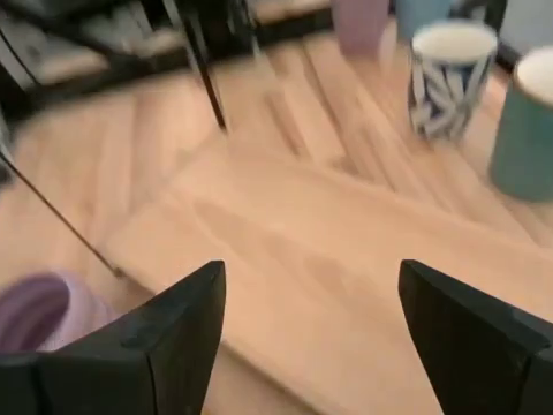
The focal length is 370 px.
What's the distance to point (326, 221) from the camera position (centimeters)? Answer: 34.5 cm
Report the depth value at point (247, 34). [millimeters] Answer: 640 mm
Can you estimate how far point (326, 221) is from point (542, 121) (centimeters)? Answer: 19.9 cm
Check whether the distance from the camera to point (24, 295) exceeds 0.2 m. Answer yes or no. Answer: yes
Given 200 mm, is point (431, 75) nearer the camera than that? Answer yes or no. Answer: no
